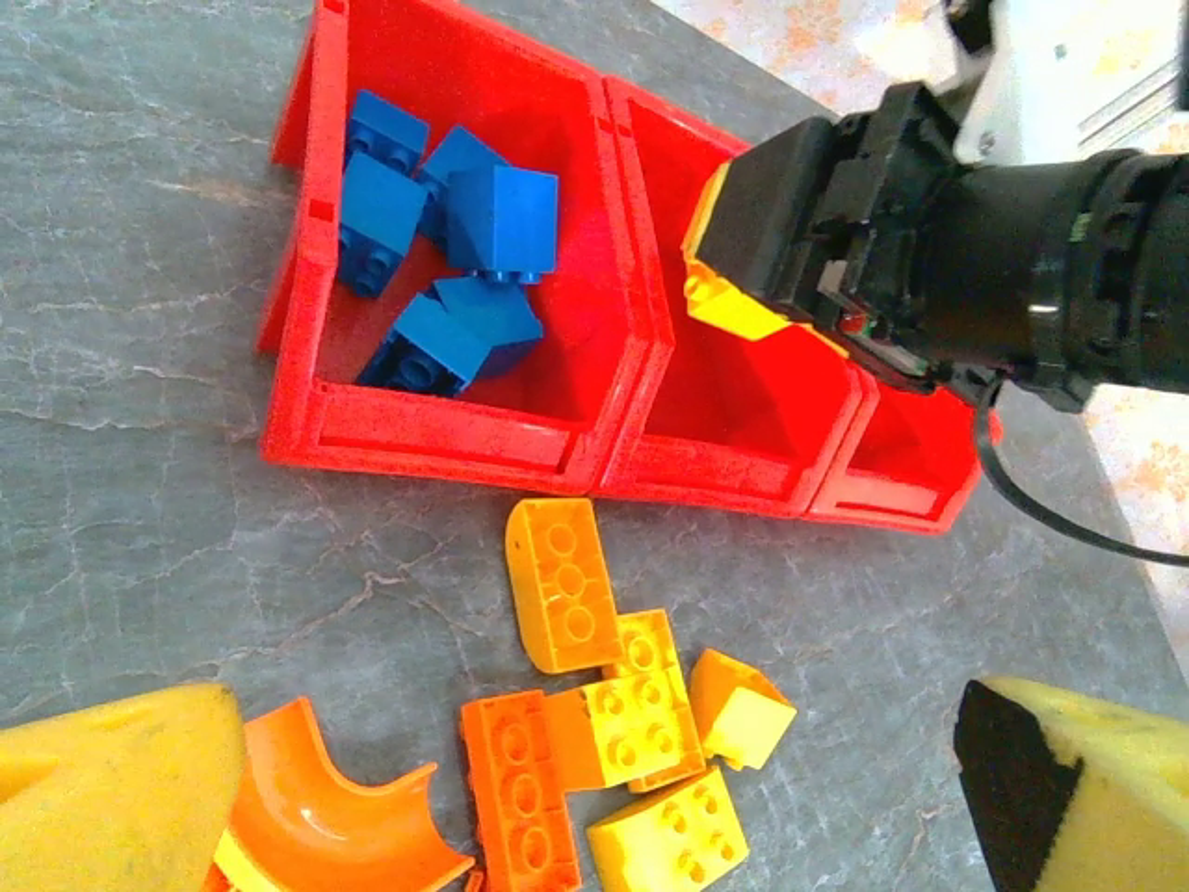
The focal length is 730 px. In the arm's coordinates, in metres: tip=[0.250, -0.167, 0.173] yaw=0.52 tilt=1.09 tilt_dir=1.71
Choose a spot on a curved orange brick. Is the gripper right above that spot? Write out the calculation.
Curved orange brick: at (316, 831)
Spot straight below the gripper: (295, 793)
Offset right in the picture ≈ 0.008 m
Offset up in the picture ≈ -0.009 m
Picture right, in the arm's axes = (cos(yaw), sin(yaw)) = (cos(0.52), sin(0.52)) = (0.868, 0.497)
Picture up, in the arm's axes = (-sin(yaw), cos(yaw)) = (-0.497, 0.868)
Move = offset right × picture right + offset up × picture up = 0.008 × (0.868, 0.497) + (-0.009) × (-0.497, 0.868) = (0.011, -0.004) m
New position = tip + move = (0.250, -0.167) + (0.011, -0.004) = (0.261, -0.171) m
Length of the move = √(0.011² + (-0.004)²) = 0.012 m
Lined up (within 0.02 m)? 0.012 < 0.02, so yes
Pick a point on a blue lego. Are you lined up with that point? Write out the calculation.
Blue lego: at (381, 199)
Spot straight below the gripper: (295, 793)
Offset right in the picture ≈ -0.012 m (measured in the arm's xy plane; from this camera angle, the point appears right of the landing spot)
Offset up in the picture ≈ 0.204 m
Picture right, in the arm's axes = (cos(yaw), sin(yaw)) = (cos(0.52), sin(0.52)) = (0.868, 0.497)
Picture up, in the arm's axes = (-sin(yaw), cos(yaw)) = (-0.497, 0.868)
Move = offset right × picture right + offset up × picture up = -0.012 × (0.868, 0.497) + 0.204 × (-0.497, 0.868) = (-0.112, 0.171) m
New position = tip + move = (0.250, -0.167) + (-0.112, 0.171) = (0.138, 0.004) m
Length of the move = √((-0.112)² + 0.171²) = 0.204 m
Lined up (within 0.02 m)? 0.204 ≥ 0.02, so no
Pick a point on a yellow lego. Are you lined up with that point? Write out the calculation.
Yellow lego: at (675, 840)
Spot straight below the gripper: (295, 793)
Offset right in the picture ≈ 0.131 m
Offset up in the picture ≈ -0.009 m
Picture right, in the arm's axes = (cos(yaw), sin(yaw)) = (cos(0.52), sin(0.52)) = (0.868, 0.497)
Picture up, in the arm's axes = (-sin(yaw), cos(yaw)) = (-0.497, 0.868)
Move = offset right × picture right + offset up × picture up = 0.131 × (0.868, 0.497) + (-0.009) × (-0.497, 0.868) = (0.118, 0.057) m
New position = tip + move = (0.250, -0.167) + (0.118, 0.057) = (0.368, -0.110) m
Length of the move = √(0.118² + 0.057²) = 0.131 m
Lined up (within 0.02 m)? 0.131 ≥ 0.02, so no
